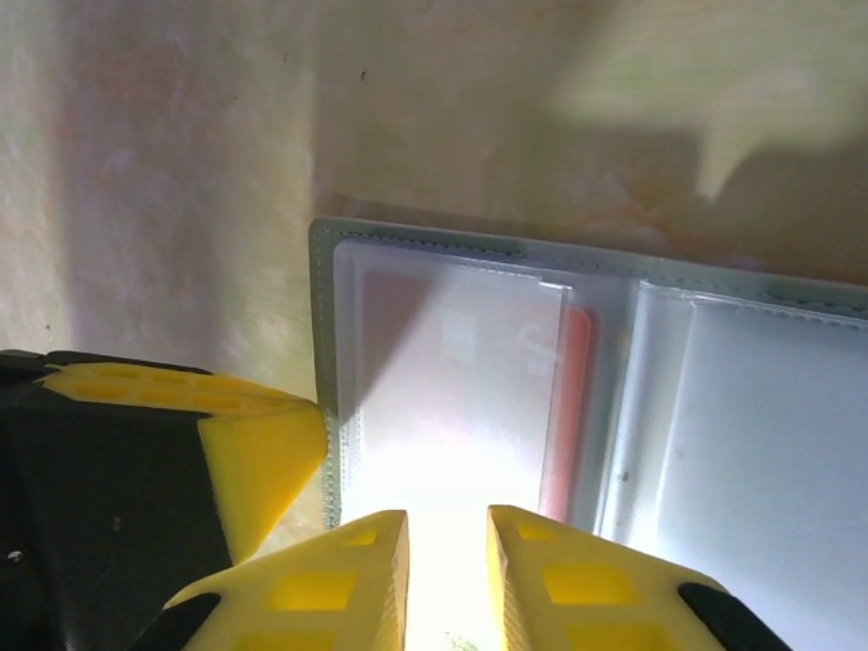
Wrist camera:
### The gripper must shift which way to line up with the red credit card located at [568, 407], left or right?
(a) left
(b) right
(b)

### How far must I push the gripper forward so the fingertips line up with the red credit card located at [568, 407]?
18 millimetres

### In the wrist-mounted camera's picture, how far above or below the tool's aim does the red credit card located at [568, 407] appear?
15 millimetres up

